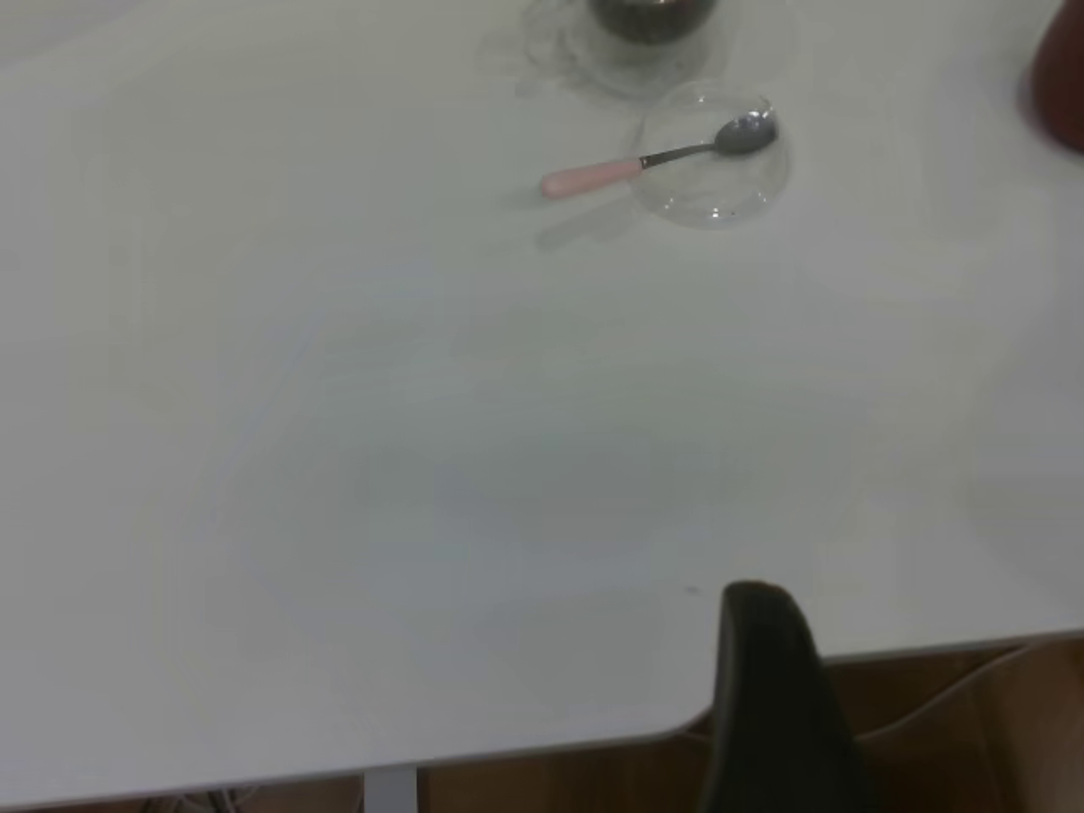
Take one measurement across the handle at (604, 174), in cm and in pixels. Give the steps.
Real size ~ 5.6 cm
Edges: (541, 190), (641, 165)
Apparent size = sqrt((641 - 541)**2 + (190 - 165)**2) = 103 px
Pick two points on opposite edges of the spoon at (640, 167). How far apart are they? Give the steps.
Real size ~ 13.1 cm
Edges: (548, 196), (776, 125)
Apparent size = sqrt((776 - 548)**2 + (196 - 125)**2) = 239 px
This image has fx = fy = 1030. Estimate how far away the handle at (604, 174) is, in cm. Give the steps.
Distance from the camera = focal length * real size / apparent size = 1030 * 5.6 / 103 = 56.0 cm
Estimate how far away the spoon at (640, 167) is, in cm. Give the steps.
Distance from the camera = focal length * real size / apparent size = 1030 * 13.1 / 239 = 56.5 cm
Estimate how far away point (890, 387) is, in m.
0.504
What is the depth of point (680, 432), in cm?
50.1
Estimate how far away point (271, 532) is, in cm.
49.5
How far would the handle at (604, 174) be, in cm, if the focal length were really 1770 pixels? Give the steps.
Distance from the camera = focal length * real size / apparent size = 1770 * 5.6 / 103 = 96.2 cm
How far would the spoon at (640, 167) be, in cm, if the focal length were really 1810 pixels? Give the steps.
Distance from the camera = focal length * real size / apparent size = 1810 * 13.1 / 239 = 99.2 cm
